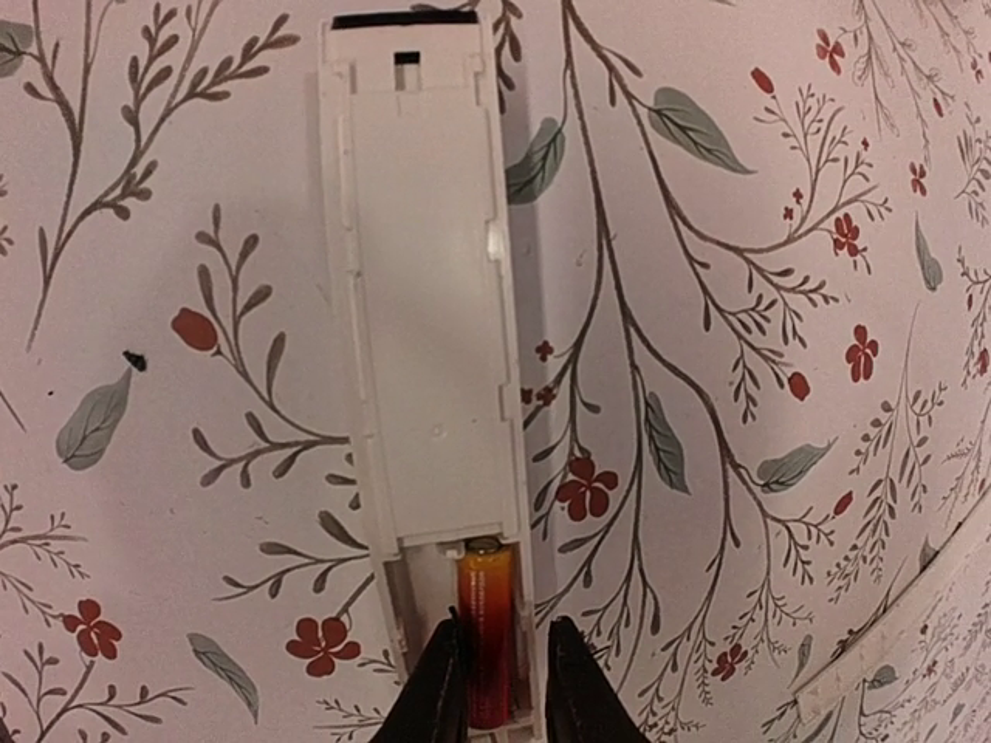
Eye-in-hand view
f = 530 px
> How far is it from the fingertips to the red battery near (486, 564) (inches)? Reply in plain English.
The gap from the gripper tips to the red battery near (486, 564) is around 0.8 in.
